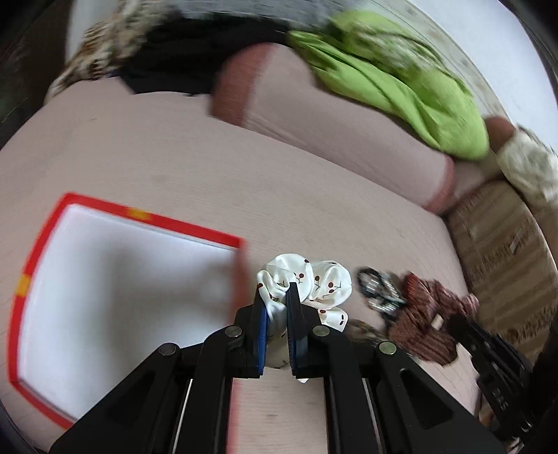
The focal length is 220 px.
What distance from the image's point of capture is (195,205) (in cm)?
27.8

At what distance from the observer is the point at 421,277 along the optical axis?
377mm

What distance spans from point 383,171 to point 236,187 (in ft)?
1.377

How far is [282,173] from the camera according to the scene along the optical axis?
1.261 feet

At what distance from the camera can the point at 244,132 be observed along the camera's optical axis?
0.425 meters

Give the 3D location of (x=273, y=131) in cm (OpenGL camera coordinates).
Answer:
(-1.0, 24.3, -46.9)

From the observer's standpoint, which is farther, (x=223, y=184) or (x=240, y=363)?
(x=223, y=184)

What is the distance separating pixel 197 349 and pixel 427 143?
69.1cm

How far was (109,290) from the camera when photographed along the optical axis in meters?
0.169

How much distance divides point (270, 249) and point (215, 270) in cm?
8.3

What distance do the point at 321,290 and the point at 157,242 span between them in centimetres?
19.5

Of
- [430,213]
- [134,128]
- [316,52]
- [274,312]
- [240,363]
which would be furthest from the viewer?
[430,213]

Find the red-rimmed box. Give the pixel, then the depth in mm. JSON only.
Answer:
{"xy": [195, 228], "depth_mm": 228}

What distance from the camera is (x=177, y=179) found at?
11.41 inches

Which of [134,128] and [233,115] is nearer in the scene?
[134,128]

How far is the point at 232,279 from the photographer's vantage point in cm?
23.6

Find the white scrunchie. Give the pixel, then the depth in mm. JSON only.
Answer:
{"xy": [314, 283], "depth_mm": 123}

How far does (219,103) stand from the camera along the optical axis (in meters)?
0.433

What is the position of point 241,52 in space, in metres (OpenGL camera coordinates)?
(-0.086, 0.431, -0.370)
